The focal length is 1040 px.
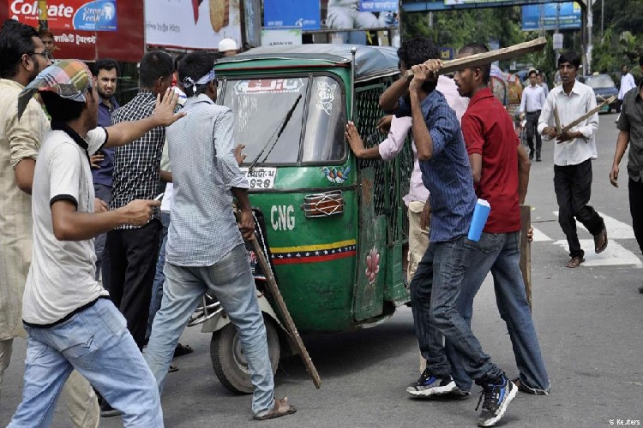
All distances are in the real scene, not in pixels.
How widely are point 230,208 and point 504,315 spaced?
1774mm

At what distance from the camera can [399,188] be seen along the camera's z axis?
24.5 feet

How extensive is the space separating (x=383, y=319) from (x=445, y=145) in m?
1.94

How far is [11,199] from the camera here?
5.34 m

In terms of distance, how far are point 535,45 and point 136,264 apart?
2711 mm

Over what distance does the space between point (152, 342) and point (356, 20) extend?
26.3 m

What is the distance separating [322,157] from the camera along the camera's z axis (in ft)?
21.6

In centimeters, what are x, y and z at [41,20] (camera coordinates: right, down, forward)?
(-364, -252, 1354)

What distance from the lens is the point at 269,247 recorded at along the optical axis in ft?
21.3

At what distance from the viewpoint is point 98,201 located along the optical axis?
15.4ft

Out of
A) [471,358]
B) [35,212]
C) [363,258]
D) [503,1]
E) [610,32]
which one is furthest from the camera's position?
[610,32]

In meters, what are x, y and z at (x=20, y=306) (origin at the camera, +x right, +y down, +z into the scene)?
(-1.54, 0.47, 5.32)

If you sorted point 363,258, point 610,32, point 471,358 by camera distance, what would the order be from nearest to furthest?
1. point 471,358
2. point 363,258
3. point 610,32

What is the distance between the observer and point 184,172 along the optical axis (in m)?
5.75

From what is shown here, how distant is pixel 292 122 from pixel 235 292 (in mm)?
1402

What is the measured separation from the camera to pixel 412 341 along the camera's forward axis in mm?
7824

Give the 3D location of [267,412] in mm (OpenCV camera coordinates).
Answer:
(-309, 1125, 5895)

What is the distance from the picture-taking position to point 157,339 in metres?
5.75

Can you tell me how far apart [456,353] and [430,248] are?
64 centimetres

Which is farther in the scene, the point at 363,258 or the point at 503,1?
the point at 503,1

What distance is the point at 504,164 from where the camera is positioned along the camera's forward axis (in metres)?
5.92

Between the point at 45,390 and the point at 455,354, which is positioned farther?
the point at 455,354

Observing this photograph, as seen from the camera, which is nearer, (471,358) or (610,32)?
(471,358)
